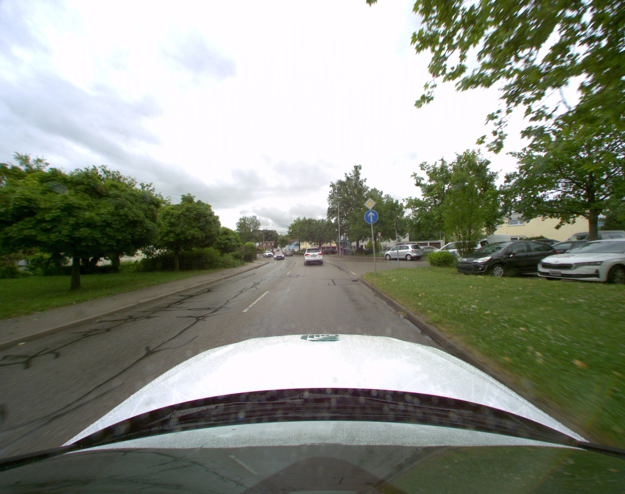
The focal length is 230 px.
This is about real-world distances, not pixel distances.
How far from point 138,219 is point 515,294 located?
41.7ft

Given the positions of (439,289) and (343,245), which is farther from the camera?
(343,245)

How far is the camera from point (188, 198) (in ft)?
52.9

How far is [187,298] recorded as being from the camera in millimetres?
7777

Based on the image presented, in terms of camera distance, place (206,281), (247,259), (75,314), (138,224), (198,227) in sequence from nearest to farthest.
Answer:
(75,314) < (138,224) < (206,281) < (198,227) < (247,259)

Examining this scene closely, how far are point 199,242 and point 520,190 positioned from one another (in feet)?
78.8

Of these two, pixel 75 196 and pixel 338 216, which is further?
pixel 338 216

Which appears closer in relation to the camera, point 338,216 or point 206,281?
point 206,281

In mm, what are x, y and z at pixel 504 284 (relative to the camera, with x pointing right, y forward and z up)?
(5032, 6263, -1040)

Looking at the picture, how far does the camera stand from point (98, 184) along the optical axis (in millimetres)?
8978

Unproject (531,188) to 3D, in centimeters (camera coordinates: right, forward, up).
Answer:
(1567, 1708, 413)

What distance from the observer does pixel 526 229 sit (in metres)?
35.3

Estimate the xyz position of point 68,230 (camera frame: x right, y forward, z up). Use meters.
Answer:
(-8.39, 7.90, 0.51)

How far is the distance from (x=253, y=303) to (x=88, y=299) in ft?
19.5

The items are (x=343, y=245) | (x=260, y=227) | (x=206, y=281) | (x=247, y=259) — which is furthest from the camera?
(x=260, y=227)

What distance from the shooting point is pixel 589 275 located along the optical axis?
6808 mm

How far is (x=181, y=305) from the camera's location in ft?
21.7

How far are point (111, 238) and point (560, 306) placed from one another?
1320 cm

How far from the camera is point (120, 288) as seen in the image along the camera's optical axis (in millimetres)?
9613

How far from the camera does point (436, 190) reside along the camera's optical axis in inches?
938

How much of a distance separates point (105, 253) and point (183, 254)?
9.07 m

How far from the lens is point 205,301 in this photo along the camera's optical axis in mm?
7262

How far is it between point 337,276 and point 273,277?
148 inches
